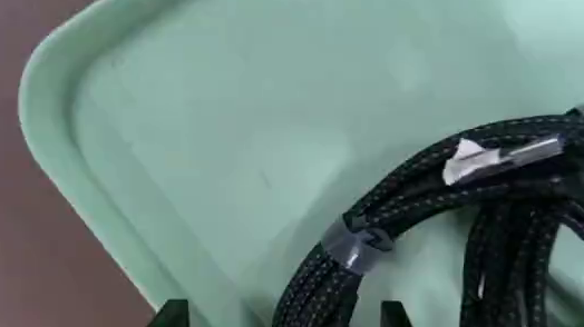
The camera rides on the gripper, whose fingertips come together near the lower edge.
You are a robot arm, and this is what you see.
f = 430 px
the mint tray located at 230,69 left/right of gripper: Left
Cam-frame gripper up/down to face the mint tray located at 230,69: Up
